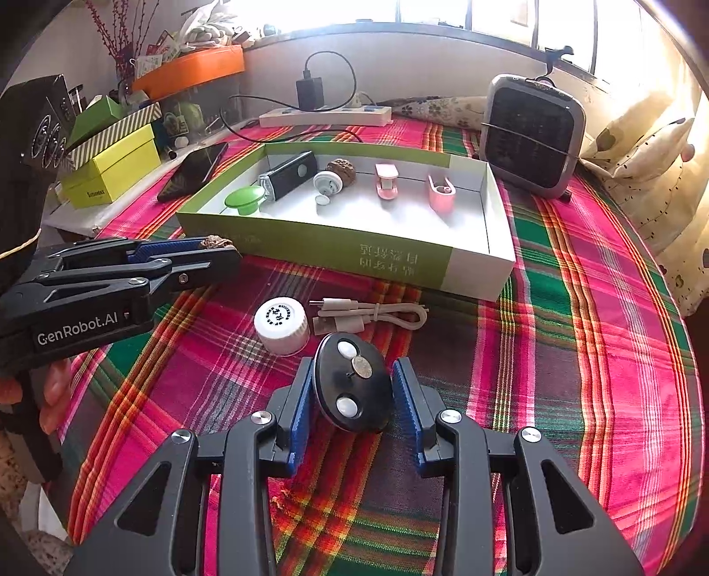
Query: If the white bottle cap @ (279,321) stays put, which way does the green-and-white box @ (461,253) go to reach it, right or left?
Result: left
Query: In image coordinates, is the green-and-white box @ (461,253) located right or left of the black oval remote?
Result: right
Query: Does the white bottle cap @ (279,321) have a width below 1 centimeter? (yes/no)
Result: no
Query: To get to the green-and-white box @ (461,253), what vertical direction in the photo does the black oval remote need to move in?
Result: up
